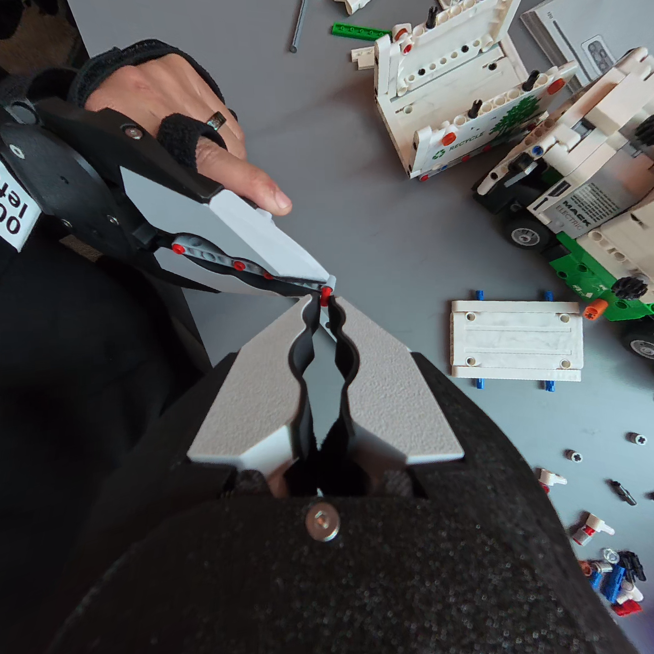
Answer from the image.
How far apart are the grey bench at pixel (373, 217) and pixel (86, 281) in real space, point to point? (Unit: centimetres)
26.7
Which is closer to where the photo was taken from, pixel (86, 281) or the grey bench at pixel (373, 217)?
grey bench at pixel (373, 217)
What distance separates pixel (478, 374) from the camera? (Unit: centimetres)
20.1
